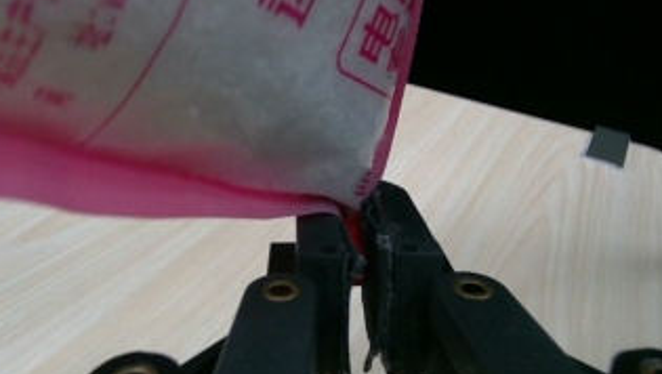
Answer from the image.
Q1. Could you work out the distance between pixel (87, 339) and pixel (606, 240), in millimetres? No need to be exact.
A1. Roughly 224 mm in a straight line.

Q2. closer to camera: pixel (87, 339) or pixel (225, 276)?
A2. Pixel (87, 339) is closer.

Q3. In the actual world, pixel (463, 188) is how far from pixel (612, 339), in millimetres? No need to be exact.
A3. 98 mm or so.

